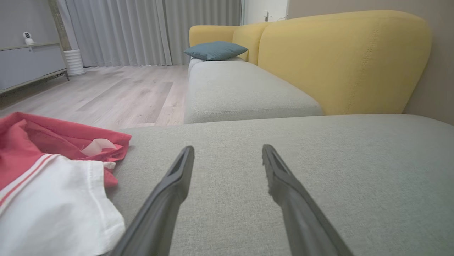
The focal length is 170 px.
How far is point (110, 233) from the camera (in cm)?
15.7
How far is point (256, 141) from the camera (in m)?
0.36
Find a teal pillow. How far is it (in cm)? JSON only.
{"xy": [220, 50], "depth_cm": 161.1}
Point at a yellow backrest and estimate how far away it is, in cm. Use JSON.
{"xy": [350, 56], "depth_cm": 60.9}
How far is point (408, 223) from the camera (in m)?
0.21
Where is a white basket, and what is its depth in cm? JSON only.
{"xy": [73, 56], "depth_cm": 247.6}
